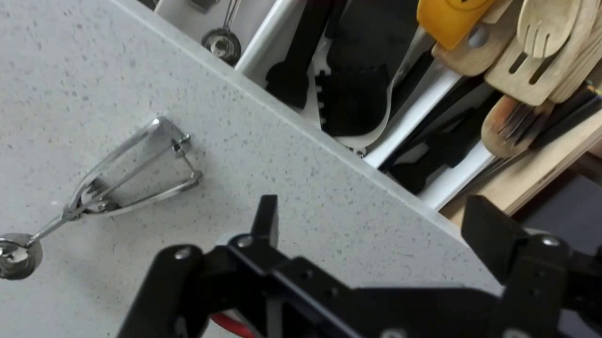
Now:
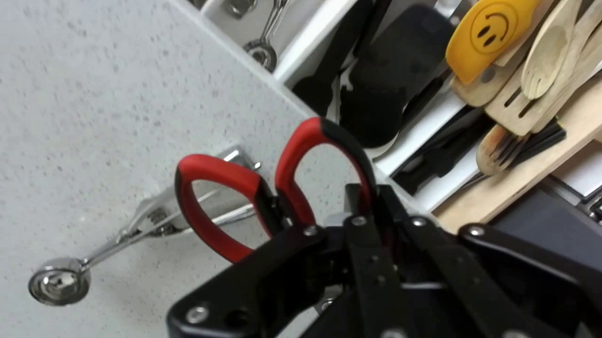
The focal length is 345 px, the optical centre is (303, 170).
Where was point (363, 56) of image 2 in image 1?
[333, 35]
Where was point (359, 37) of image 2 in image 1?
[328, 15]
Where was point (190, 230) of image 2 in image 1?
[130, 208]
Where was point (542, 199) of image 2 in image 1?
[584, 187]
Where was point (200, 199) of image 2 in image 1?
[138, 176]
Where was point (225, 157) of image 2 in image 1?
[149, 130]
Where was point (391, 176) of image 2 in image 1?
[383, 168]
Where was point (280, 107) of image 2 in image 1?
[198, 72]
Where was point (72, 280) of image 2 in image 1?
[26, 255]
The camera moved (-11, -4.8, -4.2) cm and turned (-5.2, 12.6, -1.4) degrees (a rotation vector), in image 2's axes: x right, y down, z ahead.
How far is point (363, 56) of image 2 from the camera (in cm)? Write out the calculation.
Match in image 1: (333, 35)
Lens distortion: small
Without the rotation = (333, 35) rotated by (5.2, -12.6, 1.4) degrees = (260, -3)
Shift in x = 260 - 363 = -103 px
Pixels from centre = 260 - 303 = -43 px
Depth = (focal length * move right - pixels from centre * move ahead) / shift = (345 * (-11) - (-43) * (-4.2)) / (-103) = (-3795 - 180.6) / (-103) = -3975.6 / (-103) = 38.6 cm
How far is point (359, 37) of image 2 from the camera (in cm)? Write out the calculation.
Match in image 1: (328, 15)
Lens distortion: small
Without the rotation = (328, 15) rotated by (5.2, -12.6, 1.4) degrees = (255, -26)
Shift in x = 255 - 359 = -104 px
Pixels from centre = 255 - 303 = -48 px
Depth = (focal length * move right - pixels from centre * move ahead) / shift = (345 * (-11) - (-48) * (-4.2)) / (-104) = (-3795 - 201.6) / (-104) = -3996.6 / (-104) = 38.4 cm
